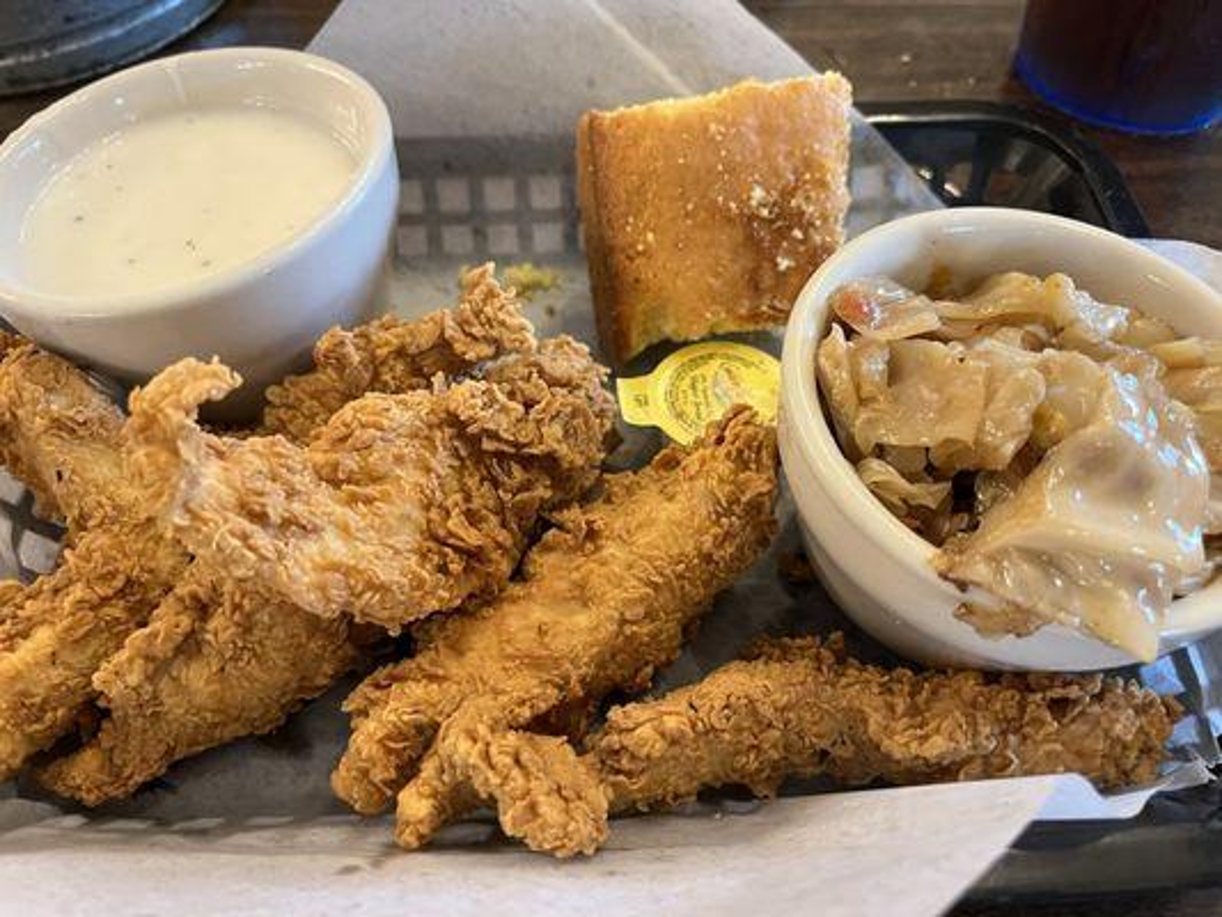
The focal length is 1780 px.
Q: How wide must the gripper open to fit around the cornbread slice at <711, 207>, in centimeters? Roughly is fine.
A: ~6 centimeters.
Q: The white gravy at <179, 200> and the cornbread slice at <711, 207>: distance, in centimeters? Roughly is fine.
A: ~12 centimeters.
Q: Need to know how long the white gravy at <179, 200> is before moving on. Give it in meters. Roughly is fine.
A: ~0.07 meters.
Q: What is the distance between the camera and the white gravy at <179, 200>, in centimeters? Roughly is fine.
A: ~39 centimeters.
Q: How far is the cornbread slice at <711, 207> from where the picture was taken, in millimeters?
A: ~423 millimeters.
